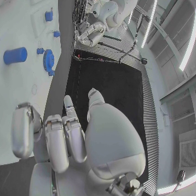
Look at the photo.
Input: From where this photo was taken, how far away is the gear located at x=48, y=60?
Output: about 19.7 cm
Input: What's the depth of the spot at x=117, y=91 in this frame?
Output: about 132.5 cm
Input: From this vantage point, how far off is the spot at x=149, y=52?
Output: about 303.3 cm
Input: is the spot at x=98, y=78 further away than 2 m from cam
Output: no
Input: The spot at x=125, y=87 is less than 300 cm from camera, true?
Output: yes
